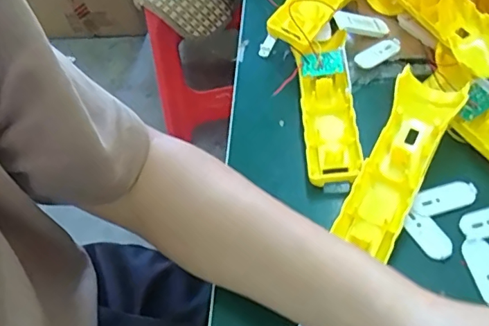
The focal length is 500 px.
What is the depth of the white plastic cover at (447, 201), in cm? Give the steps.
Endpoints: (410, 211), (477, 191)
Physical span ≈ 5.1 cm
Apparent span = √((477 - 410)² + (211 - 191)²) = 70 px
Distance from the camera = focal length · physical span / apparent span = 500 · 5.1 / 70 = 36.4 cm
